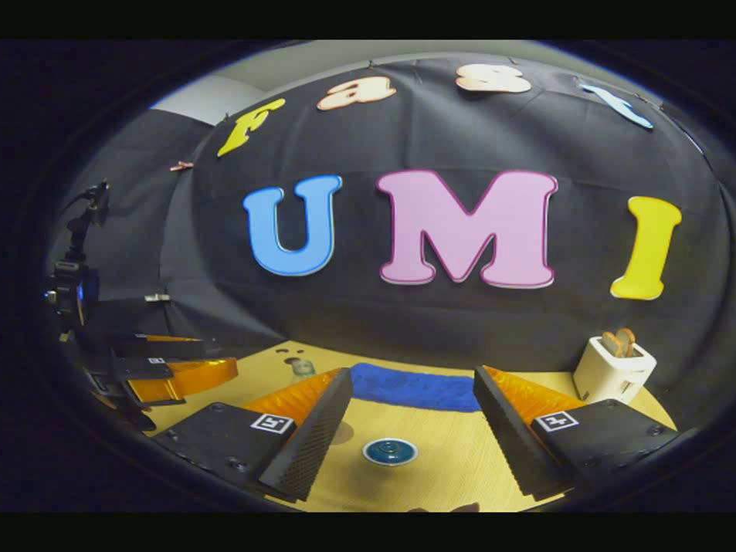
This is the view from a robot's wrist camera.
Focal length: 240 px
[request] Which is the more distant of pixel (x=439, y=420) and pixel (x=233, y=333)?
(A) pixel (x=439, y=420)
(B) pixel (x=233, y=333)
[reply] B
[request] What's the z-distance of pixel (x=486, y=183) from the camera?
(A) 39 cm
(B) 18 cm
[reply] A
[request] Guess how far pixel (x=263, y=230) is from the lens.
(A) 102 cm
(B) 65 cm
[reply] B
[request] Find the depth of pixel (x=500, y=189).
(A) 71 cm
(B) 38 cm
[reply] B
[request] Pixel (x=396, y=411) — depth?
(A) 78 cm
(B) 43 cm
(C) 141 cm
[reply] B
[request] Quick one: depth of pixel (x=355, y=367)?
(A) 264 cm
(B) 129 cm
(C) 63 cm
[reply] C
